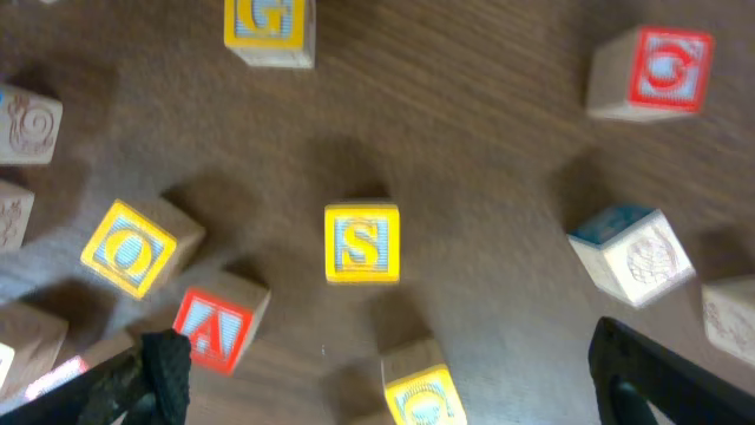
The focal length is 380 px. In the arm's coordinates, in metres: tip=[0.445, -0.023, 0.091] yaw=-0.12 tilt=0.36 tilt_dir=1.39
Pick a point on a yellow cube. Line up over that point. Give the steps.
Yellow cube: pixel (268, 24)
Going straight down, the gripper lands at: (372, 279)
Offset right in the image: about -0.040 m
Offset up in the image: about 0.101 m
Image right, in the arm's axes = (cos(yaw), sin(yaw)) = (cos(-0.12), sin(-0.12)) = (0.993, -0.120)
Image up, in the arm's axes = (-sin(yaw), cos(yaw)) = (0.120, 0.993)
Move = offset right * image right + offset up * image up = -0.040 * (0.993, -0.120) + 0.101 * (0.120, 0.993) = (-0.028, 0.105) m
Goal = tip + move = (0.445, -0.023) + (-0.028, 0.105) = (0.417, 0.082) m
Distance to move = sqrt((-0.028)^2 + 0.105^2) = 0.109 m
Lined up before moving (within 0.02 m)? 0.109 >= 0.02, so no
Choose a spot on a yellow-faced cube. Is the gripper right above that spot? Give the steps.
Yellow-faced cube: pixel (362, 224)
Going straight down, the gripper lands at: (372, 279)
Offset right in the image: about -0.004 m
Offset up in the image: about 0.023 m
Image right, in the arm's axes = (cos(yaw), sin(yaw)) = (cos(-0.12), sin(-0.12)) = (0.993, -0.120)
Image up, in the arm's axes = (-sin(yaw), cos(yaw)) = (0.120, 0.993)
Move = offset right * image right + offset up * image up = -0.004 * (0.993, -0.120) + 0.023 * (0.120, 0.993) = (-0.001, 0.023) m
Goal = tip + move = (0.445, -0.023) + (-0.001, 0.023) = (0.444, 0.000) m
Distance to move = sqrt((-0.001)^2 + 0.023^2) = 0.023 m
Lined up (within 0.02 m)? 0.023 >= 0.02, so no
